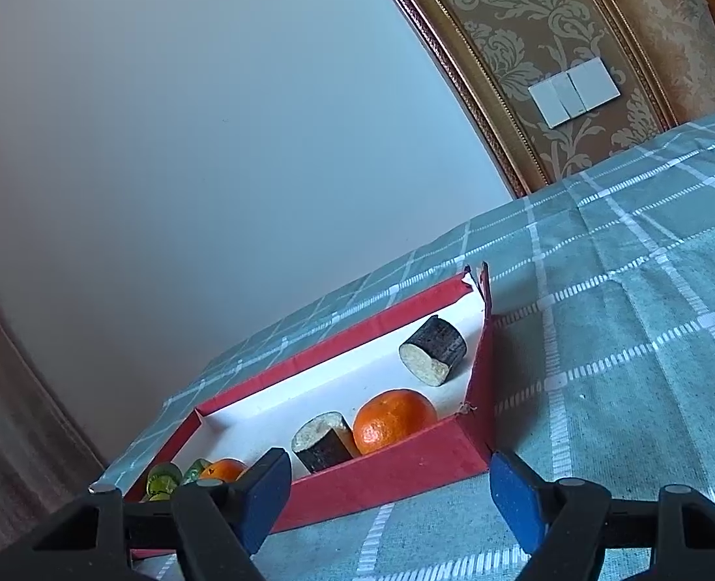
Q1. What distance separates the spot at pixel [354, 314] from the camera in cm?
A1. 60.7 centimetres

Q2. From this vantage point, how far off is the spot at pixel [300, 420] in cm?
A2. 38.1 centimetres

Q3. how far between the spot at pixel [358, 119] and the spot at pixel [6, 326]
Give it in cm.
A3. 106.4 centimetres

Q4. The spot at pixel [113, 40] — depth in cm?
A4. 93.7 centimetres

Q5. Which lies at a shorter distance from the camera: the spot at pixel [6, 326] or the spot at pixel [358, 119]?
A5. The spot at pixel [358, 119]

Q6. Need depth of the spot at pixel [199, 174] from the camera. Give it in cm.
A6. 99.2 centimetres

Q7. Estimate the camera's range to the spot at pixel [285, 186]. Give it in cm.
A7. 97.8 centimetres

